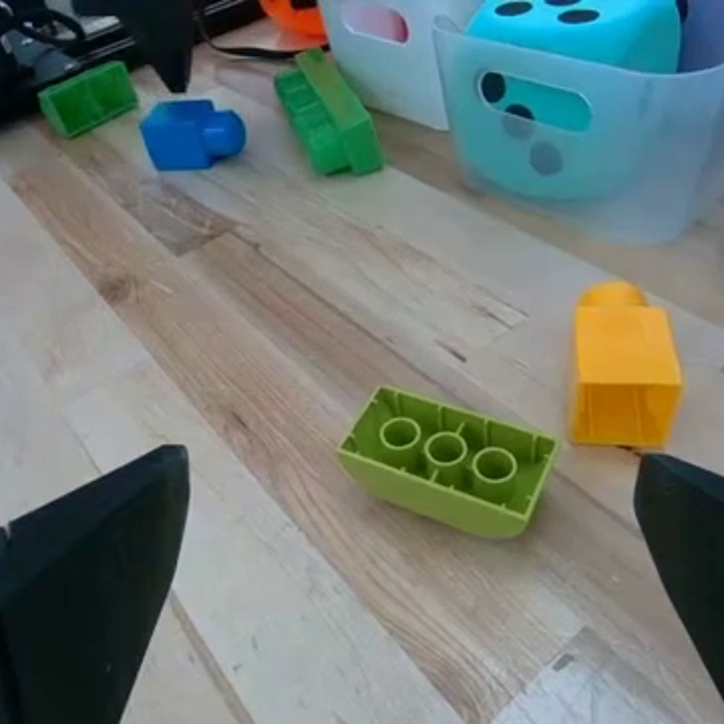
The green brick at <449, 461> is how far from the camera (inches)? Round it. 8
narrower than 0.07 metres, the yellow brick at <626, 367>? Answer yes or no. Yes.
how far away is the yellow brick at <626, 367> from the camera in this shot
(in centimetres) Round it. 21
